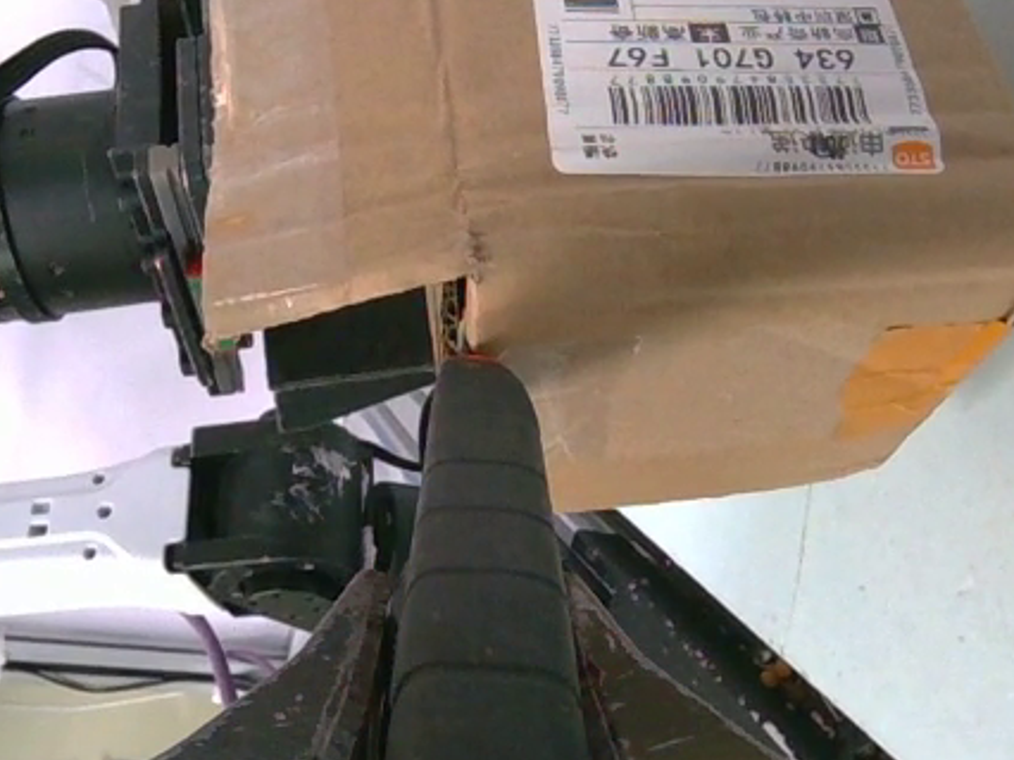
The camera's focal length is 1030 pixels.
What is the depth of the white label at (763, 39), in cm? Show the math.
Real span ≈ 7.1 cm
Edges: (543, 39), (903, 39)
Apparent span = 903 - 543 = 360 px
Depth = focal length × real span / apparent span = 1030 × 7.1 / 360 = 20.3 cm
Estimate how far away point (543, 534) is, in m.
0.123
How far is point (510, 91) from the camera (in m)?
0.195
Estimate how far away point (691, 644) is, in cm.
36.4
